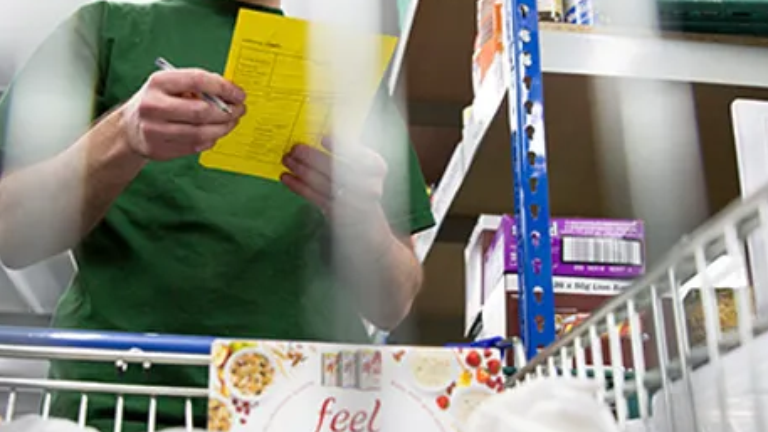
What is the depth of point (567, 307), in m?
1.65
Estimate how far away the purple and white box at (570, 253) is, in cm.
167.4
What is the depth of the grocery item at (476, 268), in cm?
195.0
